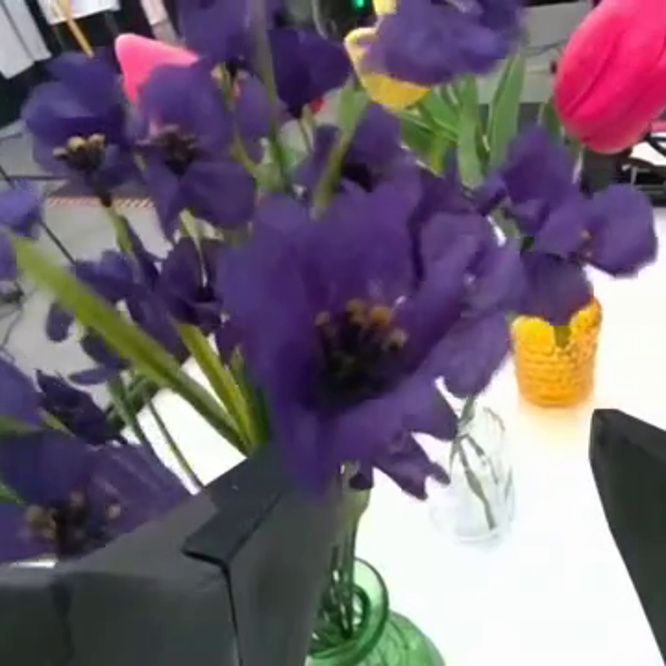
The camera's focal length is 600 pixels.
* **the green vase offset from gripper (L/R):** Left: 22 mm.
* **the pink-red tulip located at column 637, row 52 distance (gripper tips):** 132 mm.
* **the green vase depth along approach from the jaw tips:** 87 mm.
